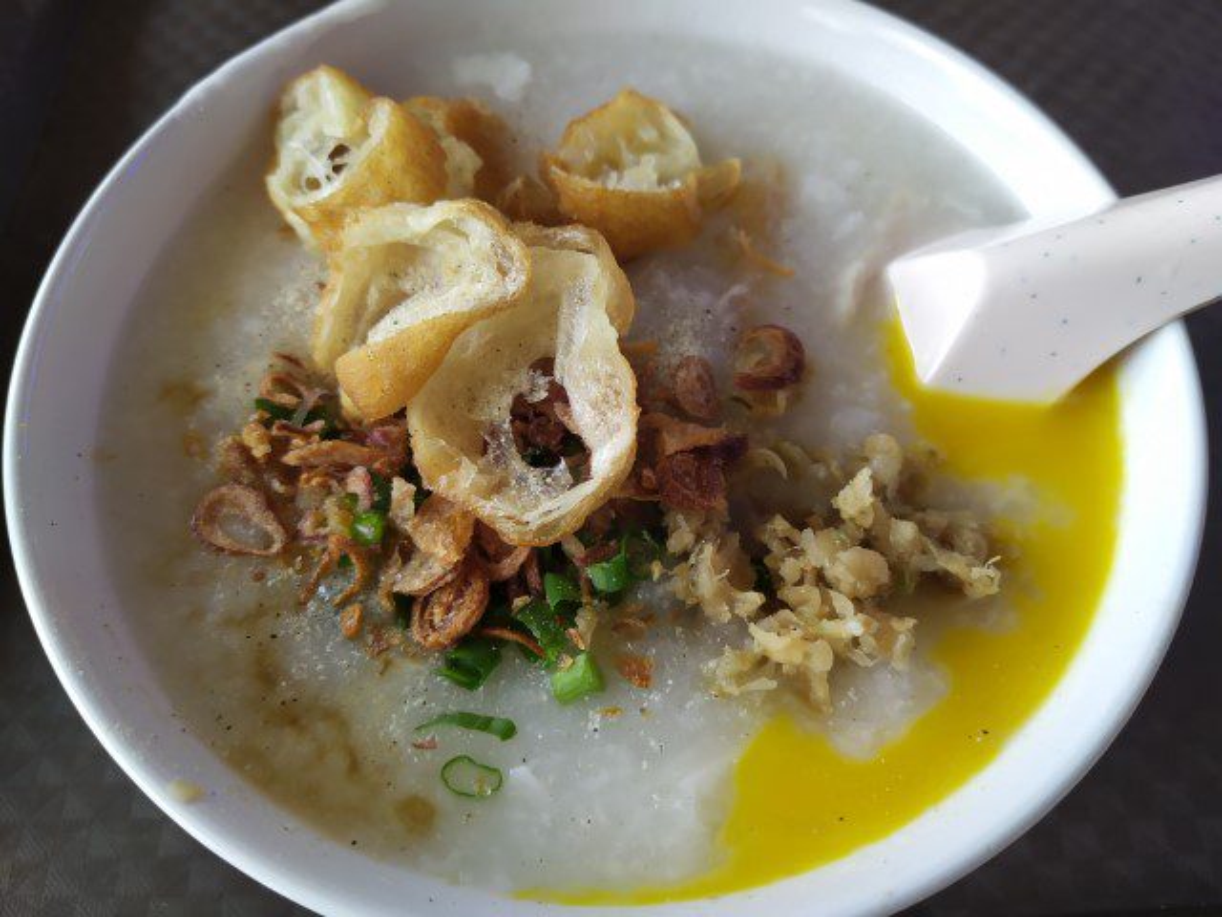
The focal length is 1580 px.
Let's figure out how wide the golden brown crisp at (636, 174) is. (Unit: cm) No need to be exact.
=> ~2 cm.
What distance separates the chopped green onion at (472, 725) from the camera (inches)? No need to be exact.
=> ~8 in.
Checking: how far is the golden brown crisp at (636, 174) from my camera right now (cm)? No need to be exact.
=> ~23 cm.
